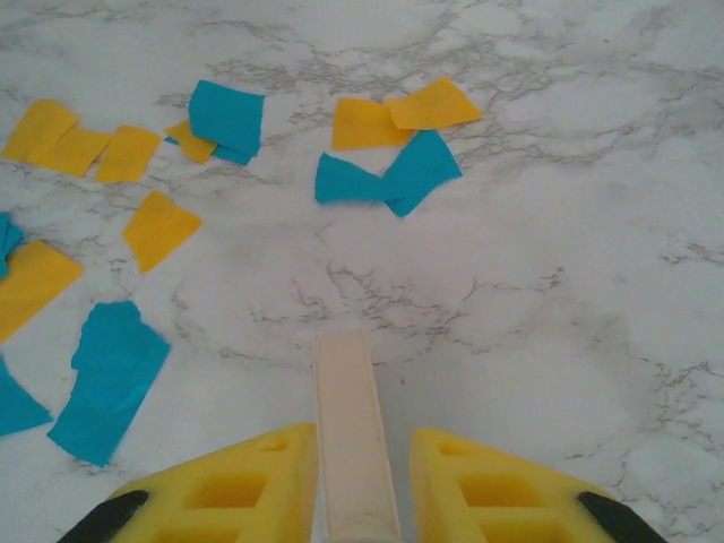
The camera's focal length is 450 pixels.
Looking at the surface at x=405, y=154 and the surface at x=619, y=329, what sits nearer the lens is the surface at x=619, y=329.
The surface at x=363, y=298 sits 27.8cm from the camera.
Comparing how far the surface at x=260, y=130 and the surface at x=651, y=491 are from the camera, the farther is the surface at x=260, y=130.
The surface at x=62, y=390 lies at roughly 26.5cm from the camera.
The surface at x=358, y=19 sits 39.2cm from the camera.
The straight-line distance between the surface at x=405, y=154 and the surface at x=363, y=298 is 11.5cm.
The segment joining the surface at x=651, y=491 and the surface at x=619, y=329 has a length of 8.6cm.
